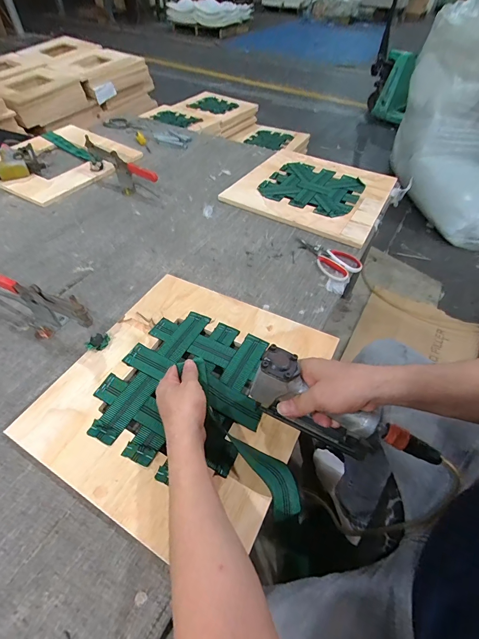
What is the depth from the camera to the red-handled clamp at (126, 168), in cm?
96.6
